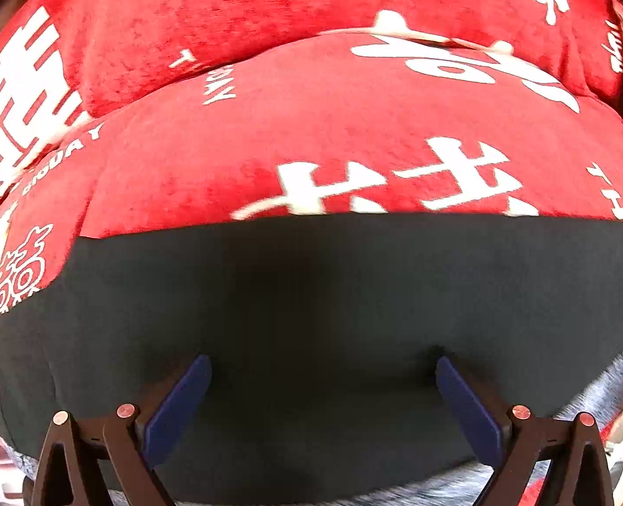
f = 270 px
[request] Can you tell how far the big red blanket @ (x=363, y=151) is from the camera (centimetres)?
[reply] 17.2 cm
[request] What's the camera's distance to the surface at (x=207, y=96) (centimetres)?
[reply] 24.7 cm
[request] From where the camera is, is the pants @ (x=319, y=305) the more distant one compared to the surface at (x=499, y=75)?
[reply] no
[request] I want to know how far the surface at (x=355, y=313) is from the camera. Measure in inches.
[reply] 4.4 in
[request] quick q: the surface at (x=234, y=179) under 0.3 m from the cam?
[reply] yes
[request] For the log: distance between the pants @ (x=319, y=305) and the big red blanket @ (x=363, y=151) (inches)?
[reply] 4.4 in
